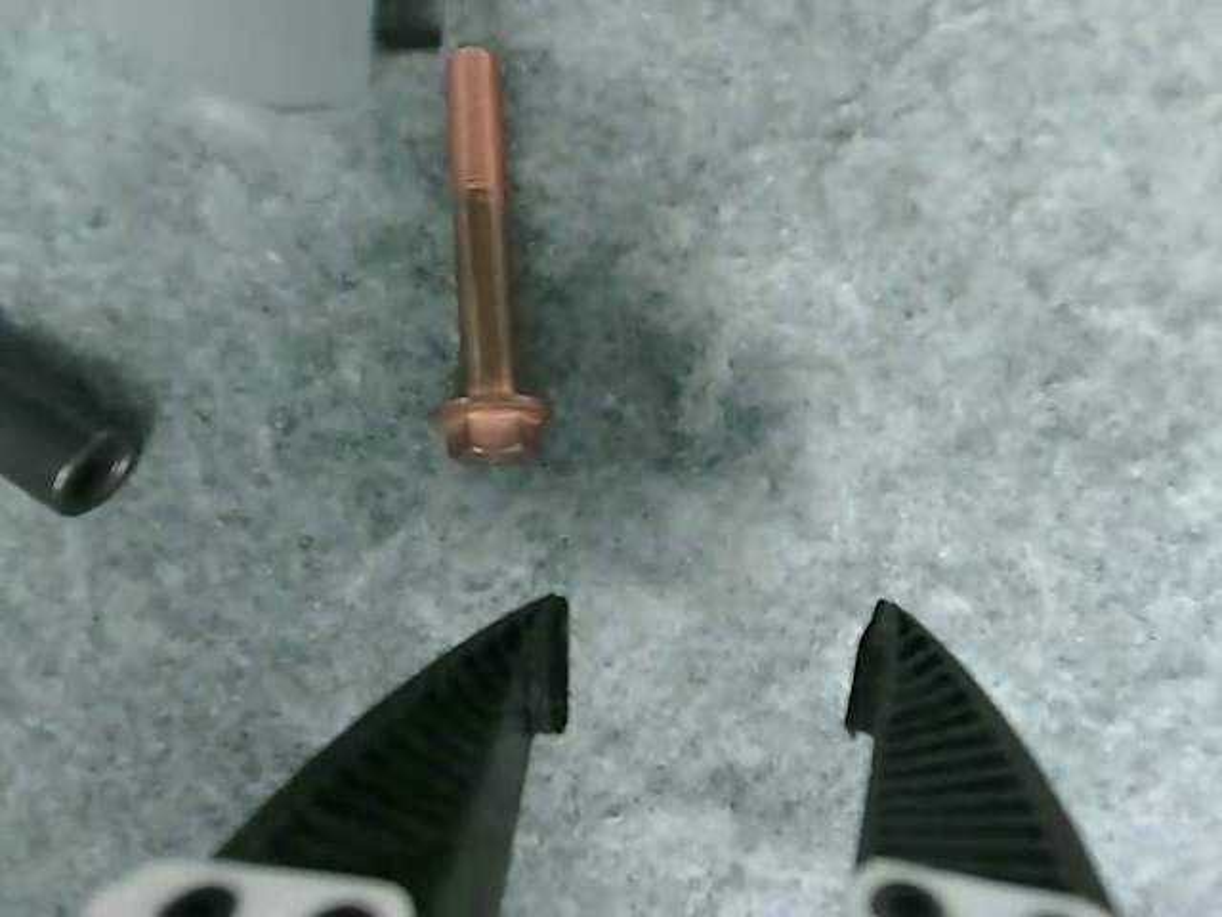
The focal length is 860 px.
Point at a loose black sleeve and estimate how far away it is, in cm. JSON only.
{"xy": [62, 446], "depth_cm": 13.2}
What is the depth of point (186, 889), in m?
0.07
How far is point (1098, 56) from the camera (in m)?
0.17
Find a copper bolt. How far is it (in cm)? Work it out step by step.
Location: (482, 268)
Opposite edges: (490, 52), (490, 461)
Size in pixels = 461 - 52 = 409 px
Physical size ≈ 7.3 cm
Distance from the camera = focal length · physical size / size in pixels = 860 · 7.3 / 409 = 15.3 cm
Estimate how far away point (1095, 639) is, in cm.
16.2
